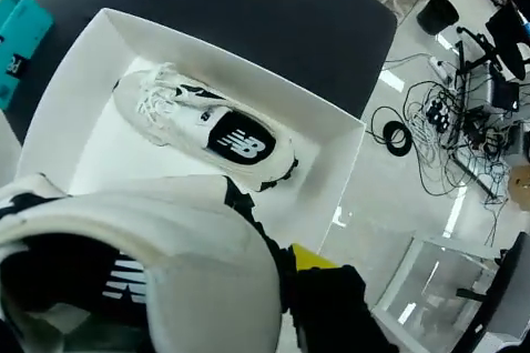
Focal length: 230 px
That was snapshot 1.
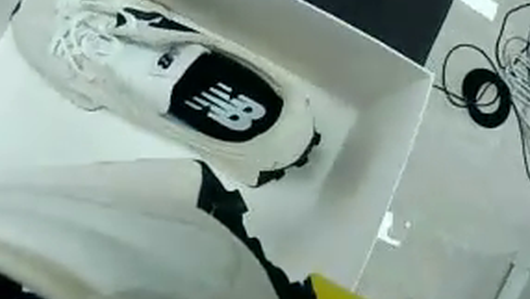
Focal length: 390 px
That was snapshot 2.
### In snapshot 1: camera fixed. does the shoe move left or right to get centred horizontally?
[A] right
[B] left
[A]

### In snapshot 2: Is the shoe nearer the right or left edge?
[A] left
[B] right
[A]

